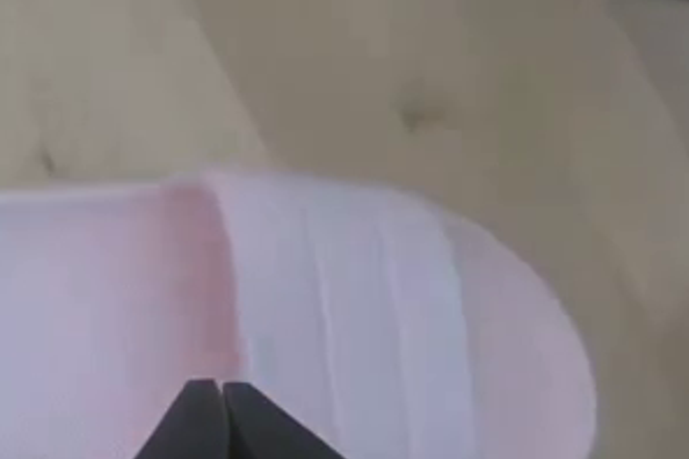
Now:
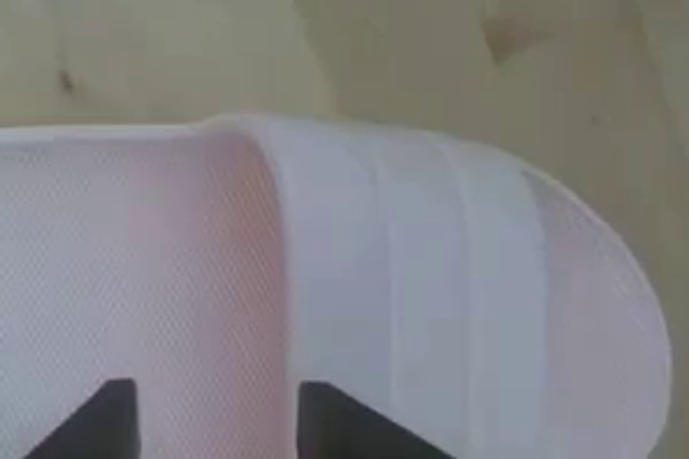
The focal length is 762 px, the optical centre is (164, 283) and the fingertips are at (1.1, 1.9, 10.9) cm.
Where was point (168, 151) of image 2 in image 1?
[132, 204]
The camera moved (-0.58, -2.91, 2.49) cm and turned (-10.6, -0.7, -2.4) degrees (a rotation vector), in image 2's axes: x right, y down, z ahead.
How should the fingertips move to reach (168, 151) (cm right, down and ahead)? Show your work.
In image 1: (132, 204)
Lens distortion: small
Corrected for the turn = (132, 204) rotated by (10.6, 0.7, 2.4) degrees = (147, 56)
Disparity in y = 56 - 151 = -95 px
Pixels from centre = 56 - 283 = -227 px
Depth = (focal length * move down - pixels from centre * move ahead) / disparity = (762 * (-2.91) - (-227) * 2.49) / (-95) = (-2217.42 - (-565.23)) / (-95) = -1652.19 / (-95) = 17.4 cm
Right of the camera = (x - centre x) * depth / focal length = (168 - 164) * 17.4 / 762 = 0.1 cm
Down from the camera = (y - centre y) * depth / focal length = (151 - 283) * 17.4 / 762 = -3.0 cm
Offset = (right, down, depth) - fingertips = (0.1, -3.0, 17.4) - (1.1, 1.9, 10.9) = (-1.0, -4.9, 6.5) cm
Between the fingers? no
